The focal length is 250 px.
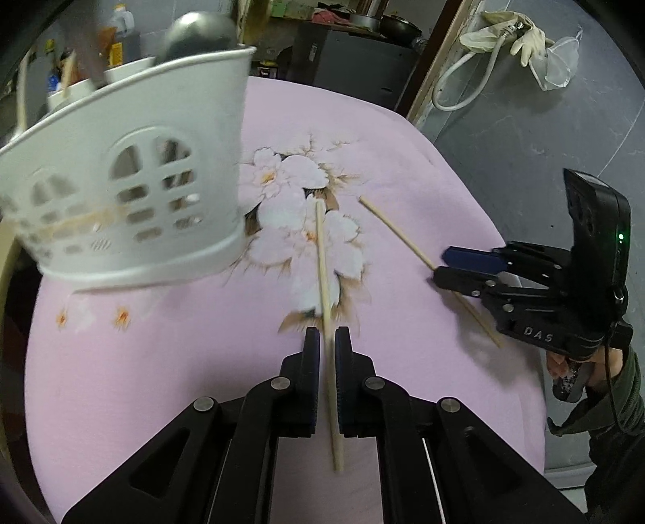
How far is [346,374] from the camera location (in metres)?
0.09

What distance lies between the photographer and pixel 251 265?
0.16m

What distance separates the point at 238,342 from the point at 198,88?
128 millimetres

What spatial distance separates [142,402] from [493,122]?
1.03m

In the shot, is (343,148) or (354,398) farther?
(343,148)

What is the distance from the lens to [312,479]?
10.0 centimetres

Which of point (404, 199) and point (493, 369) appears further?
point (404, 199)

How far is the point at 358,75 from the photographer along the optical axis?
89.2cm

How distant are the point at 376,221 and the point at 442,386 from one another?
149mm

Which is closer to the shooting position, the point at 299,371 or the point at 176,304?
the point at 299,371

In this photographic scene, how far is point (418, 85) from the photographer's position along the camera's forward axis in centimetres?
72.0

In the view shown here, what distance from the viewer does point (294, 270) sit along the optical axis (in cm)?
16.5

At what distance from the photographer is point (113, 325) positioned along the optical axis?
0.373ft

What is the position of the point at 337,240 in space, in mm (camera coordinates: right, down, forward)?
(10, -25, 192)

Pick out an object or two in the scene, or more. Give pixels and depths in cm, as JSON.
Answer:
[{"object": "pink flowered tablecloth", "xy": [169, 362], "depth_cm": 11.5}, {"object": "white slotted utensil holder", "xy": [129, 189], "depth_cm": 7.8}, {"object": "dark cabinet", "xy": [355, 60], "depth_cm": 81.6}]

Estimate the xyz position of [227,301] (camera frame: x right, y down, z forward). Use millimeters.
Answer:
(-59, 18, 144)

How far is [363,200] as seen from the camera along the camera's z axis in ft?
0.75

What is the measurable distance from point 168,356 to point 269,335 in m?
0.06
